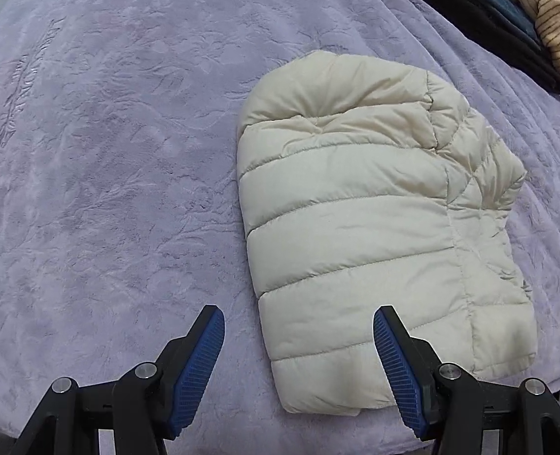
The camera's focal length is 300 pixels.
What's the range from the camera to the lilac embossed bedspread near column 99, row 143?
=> 28.4 cm
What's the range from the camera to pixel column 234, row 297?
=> 25.5 cm
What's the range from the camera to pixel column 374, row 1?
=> 39.2 cm
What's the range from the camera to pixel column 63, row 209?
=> 25.9 cm
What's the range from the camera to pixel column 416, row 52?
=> 37.1 cm
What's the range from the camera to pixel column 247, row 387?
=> 22.8 cm
